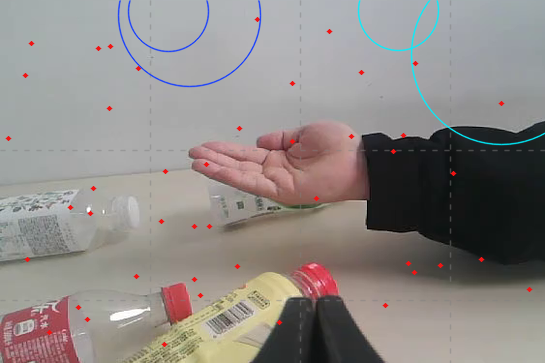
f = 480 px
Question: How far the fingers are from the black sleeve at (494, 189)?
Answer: 10.5 inches

